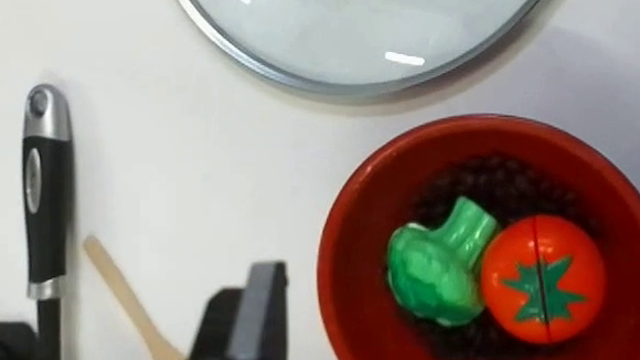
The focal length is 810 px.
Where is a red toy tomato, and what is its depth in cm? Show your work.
Position in the image: (541, 273)
Opposite edges: (543, 215), (543, 343)
Size in the image = 343 - 215 = 128 px
Real size ≈ 5.8 cm
Distance = focal length * real size / size in the image = 810 * 5.8 / 128 = 36.7 cm
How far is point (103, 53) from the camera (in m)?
0.487
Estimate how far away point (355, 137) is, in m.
0.442
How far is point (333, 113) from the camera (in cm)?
44.4
